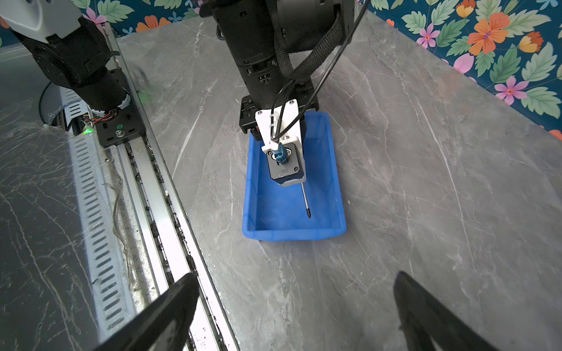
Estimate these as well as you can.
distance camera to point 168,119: 403 millimetres.
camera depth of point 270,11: 158 millimetres.
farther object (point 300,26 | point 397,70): Point 397,70.
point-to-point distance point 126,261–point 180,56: 455 millimetres.
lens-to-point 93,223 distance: 299 millimetres.
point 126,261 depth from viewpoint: 276 millimetres.
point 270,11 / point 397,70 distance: 460 millimetres.
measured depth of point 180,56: 501 millimetres.
